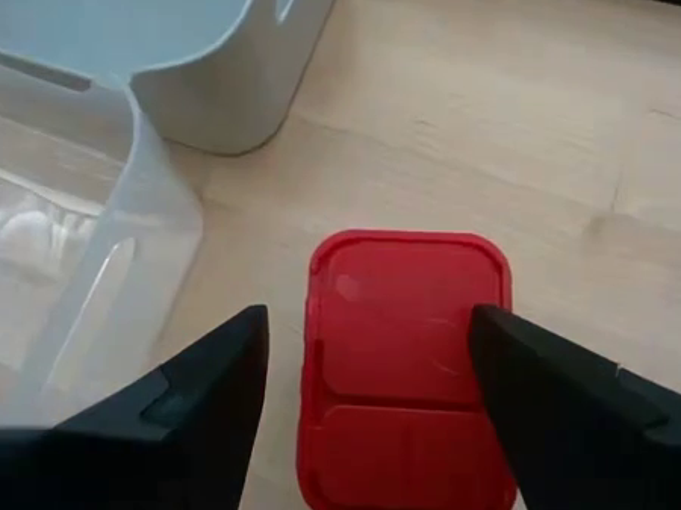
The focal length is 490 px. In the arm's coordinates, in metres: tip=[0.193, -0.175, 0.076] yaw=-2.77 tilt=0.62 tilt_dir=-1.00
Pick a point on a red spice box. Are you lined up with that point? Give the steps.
Red spice box: pixel (406, 366)
Where the gripper would land if it went straight down: (372, 329)
Gap right in the picture: about 0.008 m
Gap up in the picture: about -0.009 m
Picture right, in the arm's axes = (cos(yaw), sin(yaw)) = (cos(-2.77), sin(-2.77)) = (-0.932, -0.363)
Picture up, in the arm's axes = (-sin(yaw), cos(yaw)) = (0.363, -0.932)
Move = gap right * picture right + gap up * picture up = 0.008 * (-0.932, -0.363) + (-0.009) * (0.363, -0.932) = (-0.011, 0.005) m
Goal = tip + move = (0.193, -0.175) + (-0.011, 0.005) = (0.182, -0.170) m
Distance to move = sqrt((-0.011)^2 + 0.005^2) = 0.012 m
Lined up (within 0.02 m)? 0.012 < 0.02, so yes
